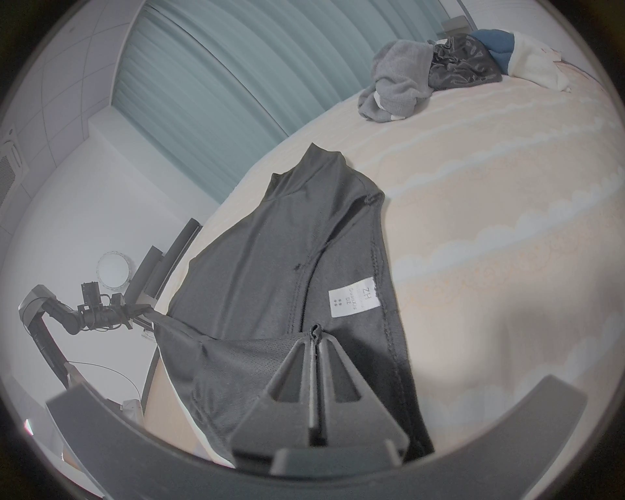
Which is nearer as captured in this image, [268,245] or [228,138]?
[268,245]

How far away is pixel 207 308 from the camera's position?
0.221 metres

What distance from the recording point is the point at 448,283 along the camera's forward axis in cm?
7.5

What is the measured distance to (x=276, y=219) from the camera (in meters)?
0.248

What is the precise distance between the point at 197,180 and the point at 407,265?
2866 millimetres

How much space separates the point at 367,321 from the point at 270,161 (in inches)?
32.07

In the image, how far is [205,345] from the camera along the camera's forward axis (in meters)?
0.155

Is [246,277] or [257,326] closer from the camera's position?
[257,326]

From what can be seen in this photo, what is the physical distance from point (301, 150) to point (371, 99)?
0.259 m

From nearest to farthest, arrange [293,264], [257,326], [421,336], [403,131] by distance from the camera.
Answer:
[421,336]
[257,326]
[293,264]
[403,131]

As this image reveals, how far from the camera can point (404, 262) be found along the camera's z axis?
0.322 feet

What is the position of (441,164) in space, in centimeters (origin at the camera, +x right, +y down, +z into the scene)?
(11.6, -7.6, 11.7)

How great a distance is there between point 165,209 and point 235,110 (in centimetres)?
153.4

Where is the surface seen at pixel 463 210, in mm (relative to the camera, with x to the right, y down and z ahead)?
(101, -26, 87)

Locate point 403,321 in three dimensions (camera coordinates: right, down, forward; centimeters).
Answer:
(4.9, 3.8, 8.0)

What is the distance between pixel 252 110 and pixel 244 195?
1278mm

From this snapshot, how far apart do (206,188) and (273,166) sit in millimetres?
2279

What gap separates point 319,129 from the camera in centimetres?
53.9

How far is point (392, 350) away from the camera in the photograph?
0.242 ft

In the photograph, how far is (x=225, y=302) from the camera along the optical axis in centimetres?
19.4

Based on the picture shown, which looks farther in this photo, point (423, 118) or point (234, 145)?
point (234, 145)

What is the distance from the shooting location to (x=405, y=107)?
19.0 cm

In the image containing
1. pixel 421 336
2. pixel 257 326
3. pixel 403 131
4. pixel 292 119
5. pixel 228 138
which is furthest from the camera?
pixel 228 138
